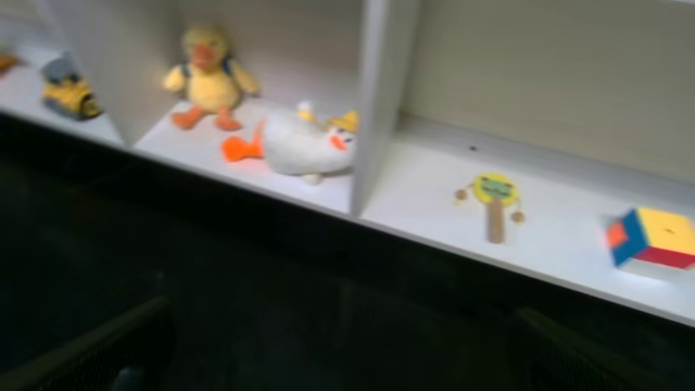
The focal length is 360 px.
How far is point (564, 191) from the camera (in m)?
0.444
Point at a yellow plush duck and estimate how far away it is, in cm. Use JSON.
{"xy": [209, 71], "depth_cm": 45.8}
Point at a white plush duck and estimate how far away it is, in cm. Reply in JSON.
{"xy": [299, 141], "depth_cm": 39.4}
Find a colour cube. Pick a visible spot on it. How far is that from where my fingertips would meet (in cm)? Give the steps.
Where the fingertips would meet: pixel (346, 308), depth ~ 9.9 cm
Colour cube: pixel (652, 237), depth ~ 34.2 cm
Ahead = object depth - fingertip depth = 34.2 - 9.9 = 24.3 cm
Right of the fingertips ~ 29.7 cm
Down from the fingertips ~ 0.7 cm
Distance = sqrt(ahead**2 + right**2 + down**2) = sqrt(24.3**2 + 29.7**2 + 0.7**2) = 38.4 cm
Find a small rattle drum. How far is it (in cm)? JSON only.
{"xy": [494, 201], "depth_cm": 42.5}
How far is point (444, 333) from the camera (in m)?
0.416
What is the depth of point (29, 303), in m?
0.422
